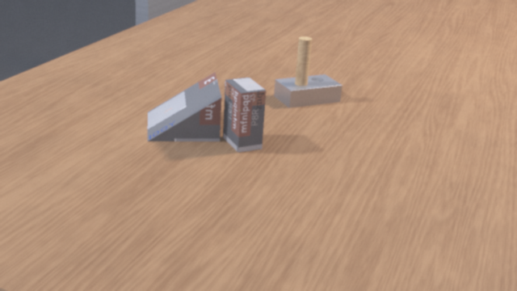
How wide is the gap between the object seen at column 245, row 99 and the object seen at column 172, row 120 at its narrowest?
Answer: 0.4 centimetres
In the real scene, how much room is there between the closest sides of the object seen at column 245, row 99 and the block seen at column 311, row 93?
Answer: 11.1 centimetres
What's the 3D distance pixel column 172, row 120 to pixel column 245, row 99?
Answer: 10.2 centimetres
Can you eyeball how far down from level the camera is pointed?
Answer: 25 degrees
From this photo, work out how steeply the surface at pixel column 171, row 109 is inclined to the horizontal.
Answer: 33 degrees
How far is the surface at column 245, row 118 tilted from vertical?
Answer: 0 degrees
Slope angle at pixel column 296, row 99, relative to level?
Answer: 90 degrees
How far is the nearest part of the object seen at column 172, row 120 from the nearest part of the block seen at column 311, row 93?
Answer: 10.3 centimetres
